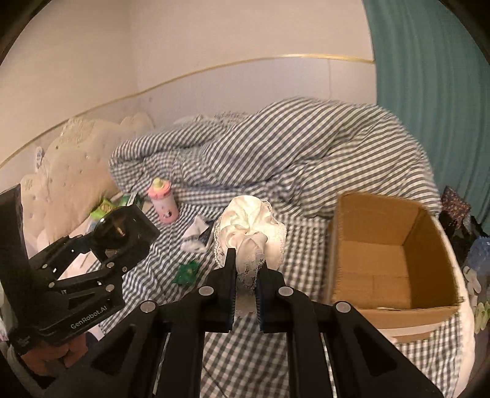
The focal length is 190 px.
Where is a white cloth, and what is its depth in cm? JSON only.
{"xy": [247, 227], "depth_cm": 13.1}
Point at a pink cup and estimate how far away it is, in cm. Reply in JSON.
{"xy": [160, 195], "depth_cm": 57.3}
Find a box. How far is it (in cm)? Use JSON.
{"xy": [390, 265], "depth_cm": 33.6}
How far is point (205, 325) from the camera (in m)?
0.068
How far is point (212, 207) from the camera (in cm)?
65.7
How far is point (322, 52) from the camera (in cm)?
84.3
